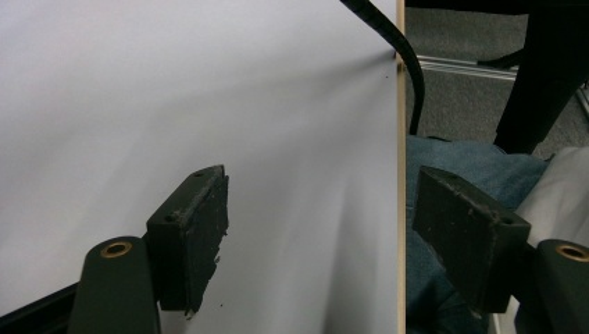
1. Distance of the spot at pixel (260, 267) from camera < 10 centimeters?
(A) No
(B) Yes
(A)
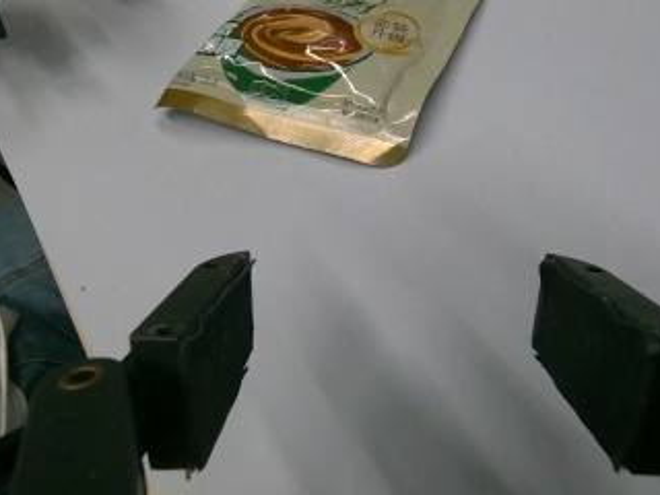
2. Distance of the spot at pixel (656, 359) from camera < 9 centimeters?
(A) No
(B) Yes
(B)
